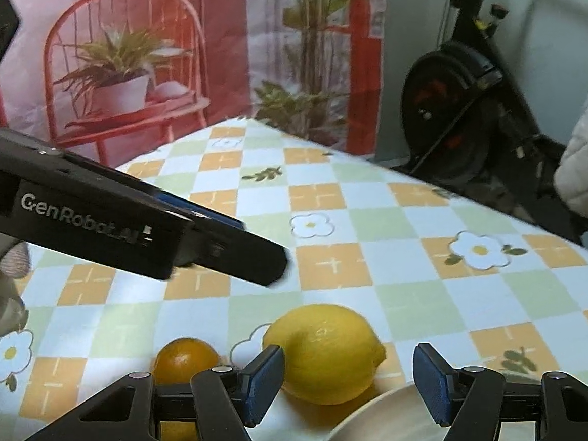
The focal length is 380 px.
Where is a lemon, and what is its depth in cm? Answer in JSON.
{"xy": [333, 351], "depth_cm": 18.4}
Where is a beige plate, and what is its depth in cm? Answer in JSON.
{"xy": [392, 424], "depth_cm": 18.6}
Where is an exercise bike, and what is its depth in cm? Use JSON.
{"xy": [462, 107], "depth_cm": 103.8}
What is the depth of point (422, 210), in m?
0.374
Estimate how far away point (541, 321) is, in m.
0.261
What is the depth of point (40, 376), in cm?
19.9
